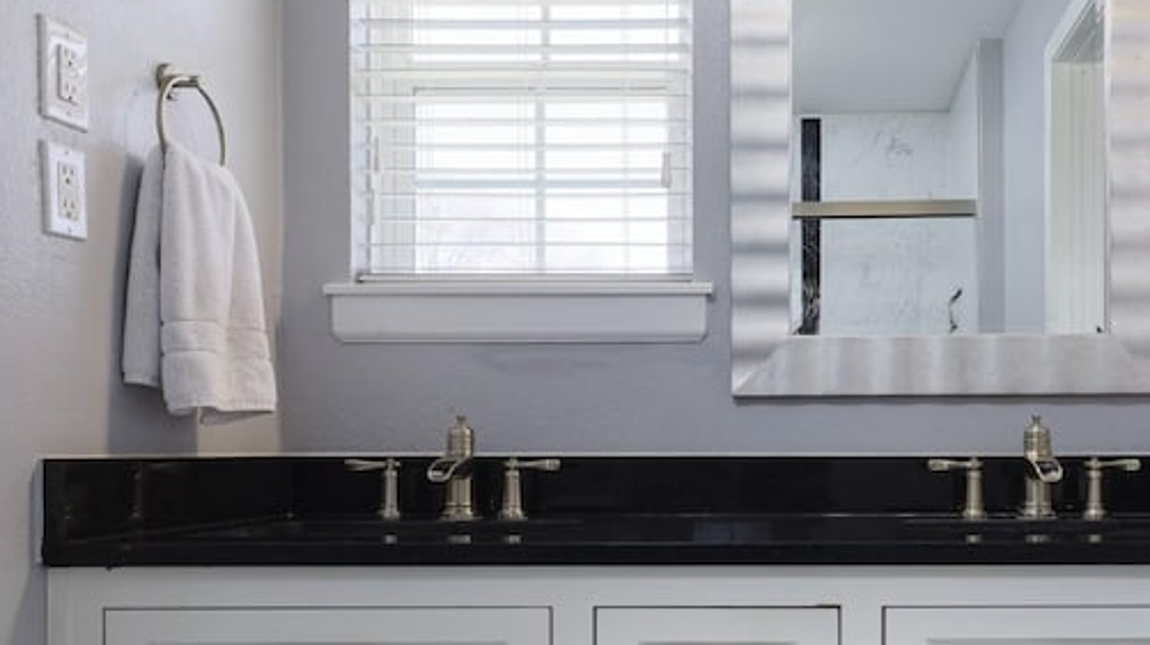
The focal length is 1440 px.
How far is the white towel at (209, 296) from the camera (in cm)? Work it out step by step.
Edge pixels: (177, 143), (175, 415)
Actual size ~ 35.3 cm
Apparent size = sqrt((177 - 175)**2 + (415 - 143)**2) = 272 px
Distance = focal length * actual size / apparent size = 1440 * 35.3 / 272 = 186.9 cm
